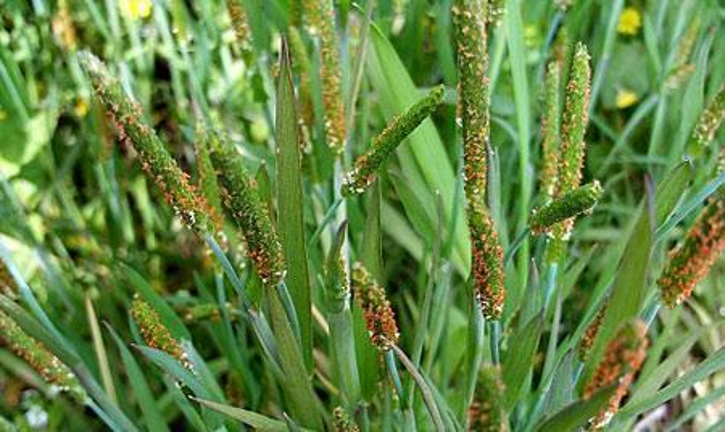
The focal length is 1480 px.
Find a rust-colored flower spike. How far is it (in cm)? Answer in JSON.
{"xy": [571, 144], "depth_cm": 26.0}
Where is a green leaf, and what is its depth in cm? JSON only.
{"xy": [292, 207], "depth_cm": 26.6}
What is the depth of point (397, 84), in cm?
31.8
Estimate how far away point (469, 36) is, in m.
0.233
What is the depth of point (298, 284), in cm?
27.3
